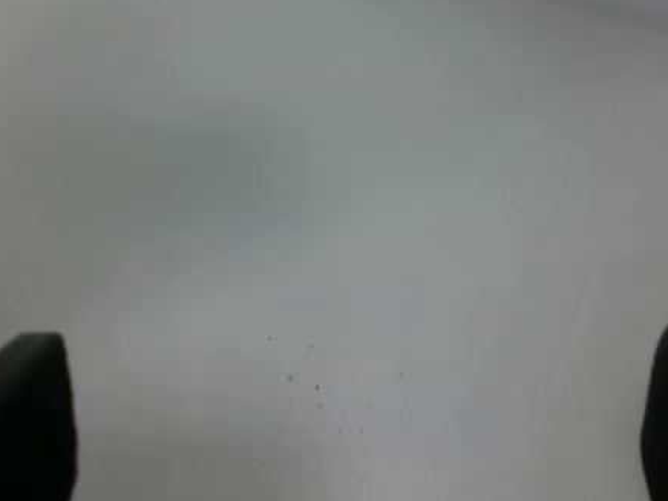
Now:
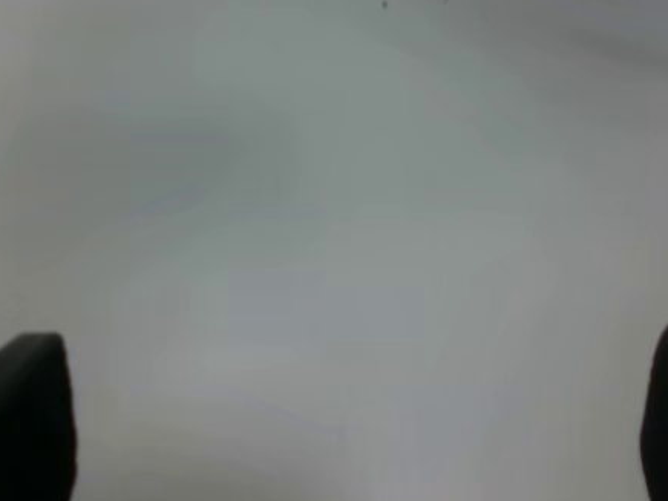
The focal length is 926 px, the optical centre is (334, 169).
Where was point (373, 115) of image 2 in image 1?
[352, 72]
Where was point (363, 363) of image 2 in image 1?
[342, 324]
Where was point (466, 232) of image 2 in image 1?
[449, 190]
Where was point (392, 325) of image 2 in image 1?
[373, 285]
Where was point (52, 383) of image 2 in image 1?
on the gripper
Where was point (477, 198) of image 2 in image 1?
[460, 156]
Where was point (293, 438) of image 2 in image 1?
[268, 401]
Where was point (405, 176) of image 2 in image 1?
[386, 134]
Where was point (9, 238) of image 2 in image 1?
out of view
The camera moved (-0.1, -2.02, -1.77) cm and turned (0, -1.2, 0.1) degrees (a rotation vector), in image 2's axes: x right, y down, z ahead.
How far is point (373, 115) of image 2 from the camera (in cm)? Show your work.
In image 1: (352, 72)
Lens distortion: small
Corrected for the turn = (352, 72) rotated by (0, 1.2, -0.1) degrees = (371, 72)
Disparity in y = 72 - 115 = -43 px
Pixels from centre = 72 - 169 = -97 px
Depth = (focal length * move down - pixels from centre * move ahead) / disparity = (926 * (-2.02) - (-97) * (-1.77)) / (-43) = (-1870.52 - 171.69) / (-43) = -2042.21 / (-43) = 47.5 cm
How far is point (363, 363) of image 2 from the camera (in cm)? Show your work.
In image 1: (342, 324)
Lens distortion: small
Corrected for the turn = (342, 324) rotated by (0, 1.2, -0.1) degrees = (362, 324)
Disparity in y = 324 - 363 = -39 px
Pixels from centre = 324 - 169 = 155 px
Depth = (focal length * move down - pixels from centre * move ahead) / disparity = (926 * (-2.02) - 155 * (-1.77)) / (-39) = (-1870.52 - (-274.35)) / (-39) = -1596.17 / (-39) = 40.9 cm
